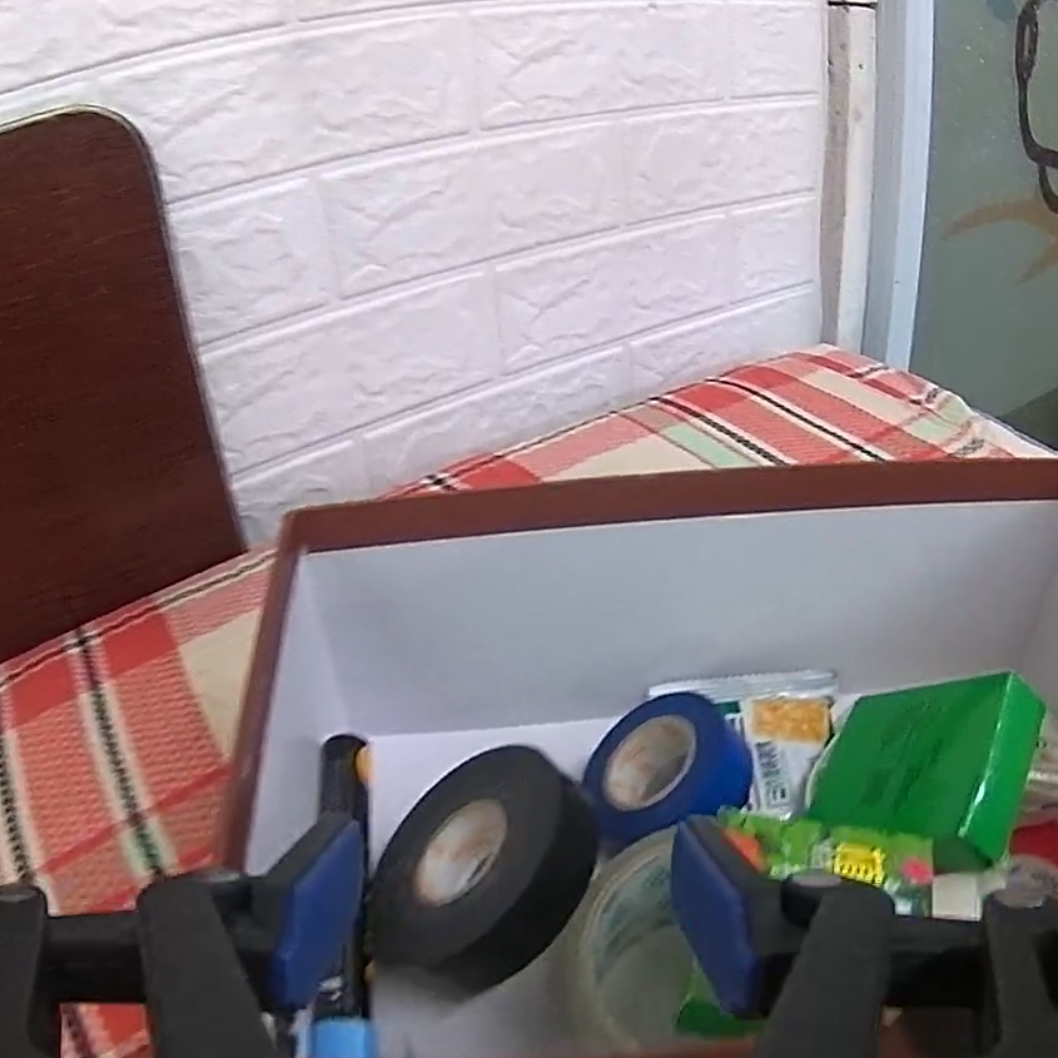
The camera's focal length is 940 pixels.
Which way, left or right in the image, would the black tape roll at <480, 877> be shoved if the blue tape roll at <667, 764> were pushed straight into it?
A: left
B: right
A
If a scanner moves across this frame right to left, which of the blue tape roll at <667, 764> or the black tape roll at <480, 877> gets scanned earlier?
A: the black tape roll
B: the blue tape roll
B
